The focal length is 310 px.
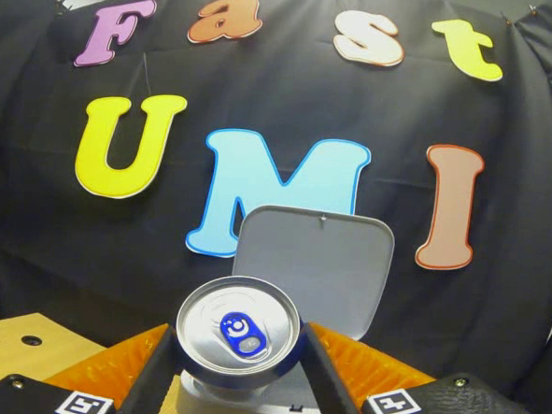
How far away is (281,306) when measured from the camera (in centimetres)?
13.8

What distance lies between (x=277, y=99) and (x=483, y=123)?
0.515 m

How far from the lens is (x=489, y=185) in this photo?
0.567 meters

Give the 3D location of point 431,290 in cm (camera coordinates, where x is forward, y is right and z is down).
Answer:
(56.9, 34.8, 20.5)

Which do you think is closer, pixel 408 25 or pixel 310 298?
pixel 310 298

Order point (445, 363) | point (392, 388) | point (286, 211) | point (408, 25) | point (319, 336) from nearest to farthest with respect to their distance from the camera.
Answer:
point (392, 388)
point (319, 336)
point (286, 211)
point (445, 363)
point (408, 25)

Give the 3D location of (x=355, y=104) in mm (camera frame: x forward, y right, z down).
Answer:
(610, 182, -255)

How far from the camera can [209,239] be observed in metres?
0.587

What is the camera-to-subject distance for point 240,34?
2.216 ft

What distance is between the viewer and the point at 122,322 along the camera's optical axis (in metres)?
0.614

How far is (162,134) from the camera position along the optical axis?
0.636 meters

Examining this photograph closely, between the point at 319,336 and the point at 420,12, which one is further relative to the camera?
the point at 420,12

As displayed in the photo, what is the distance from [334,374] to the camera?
9.6cm

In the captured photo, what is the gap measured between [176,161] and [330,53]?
1.569 ft

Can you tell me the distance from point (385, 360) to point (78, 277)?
760 millimetres

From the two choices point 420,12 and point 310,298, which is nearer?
point 310,298

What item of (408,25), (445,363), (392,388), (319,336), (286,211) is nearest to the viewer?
(392,388)

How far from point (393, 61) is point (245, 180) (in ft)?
1.666

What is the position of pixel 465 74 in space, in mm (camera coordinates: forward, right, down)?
(593, 516, -382)

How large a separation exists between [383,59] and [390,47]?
62 millimetres

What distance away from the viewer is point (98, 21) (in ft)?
2.345

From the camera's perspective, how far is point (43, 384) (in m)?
0.057

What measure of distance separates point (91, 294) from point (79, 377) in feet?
2.270
